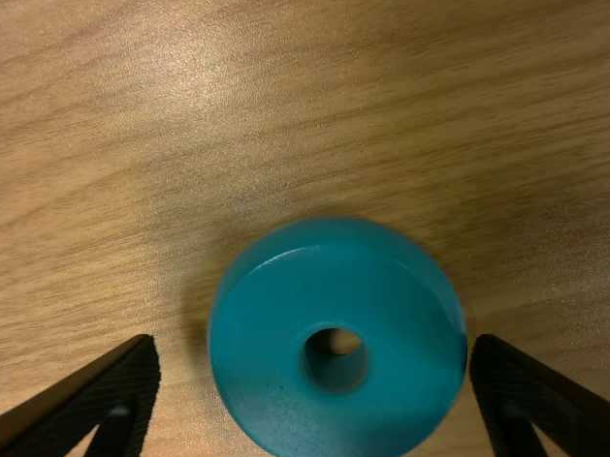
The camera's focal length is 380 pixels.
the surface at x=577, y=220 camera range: 3.7 in
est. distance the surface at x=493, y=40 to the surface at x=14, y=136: 4.9 in
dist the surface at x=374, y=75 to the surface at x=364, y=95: 0.2 in
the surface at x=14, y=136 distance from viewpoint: 4.0 in
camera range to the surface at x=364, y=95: 3.6 in
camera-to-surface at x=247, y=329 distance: 3.3 in
